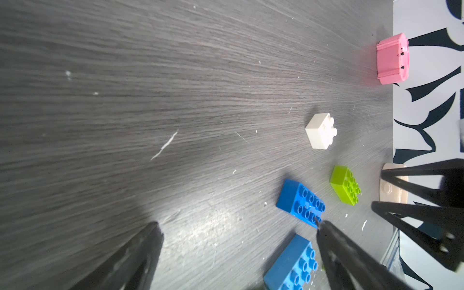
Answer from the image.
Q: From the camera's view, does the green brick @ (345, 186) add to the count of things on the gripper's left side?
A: no
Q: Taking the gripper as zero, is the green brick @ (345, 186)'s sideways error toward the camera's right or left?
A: right
